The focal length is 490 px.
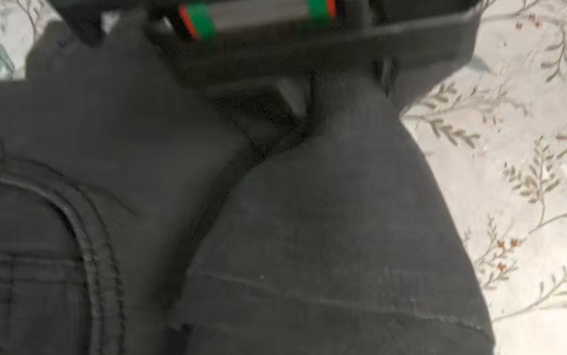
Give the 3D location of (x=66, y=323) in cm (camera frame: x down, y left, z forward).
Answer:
(4.2, 6.3, 15.8)

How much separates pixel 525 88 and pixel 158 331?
201mm

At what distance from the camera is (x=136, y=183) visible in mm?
182

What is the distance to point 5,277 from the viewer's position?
165 mm

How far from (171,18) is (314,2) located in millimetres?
29

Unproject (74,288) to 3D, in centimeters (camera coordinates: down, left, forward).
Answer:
(3.3, 6.2, 16.3)

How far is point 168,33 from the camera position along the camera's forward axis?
11.0 centimetres

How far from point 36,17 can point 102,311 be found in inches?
7.00

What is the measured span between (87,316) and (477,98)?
192 mm

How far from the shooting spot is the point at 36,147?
0.619 feet

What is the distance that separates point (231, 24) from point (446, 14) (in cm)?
4.6

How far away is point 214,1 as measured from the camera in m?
0.102

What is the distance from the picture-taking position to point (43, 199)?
0.176 metres

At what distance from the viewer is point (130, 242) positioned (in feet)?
0.557

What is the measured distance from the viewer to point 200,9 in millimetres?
104

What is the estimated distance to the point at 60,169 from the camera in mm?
183

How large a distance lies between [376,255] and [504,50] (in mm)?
173

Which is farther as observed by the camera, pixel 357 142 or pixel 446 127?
pixel 446 127

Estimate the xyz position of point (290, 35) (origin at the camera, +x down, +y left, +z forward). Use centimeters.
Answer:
(-2.8, -0.3, 11.1)
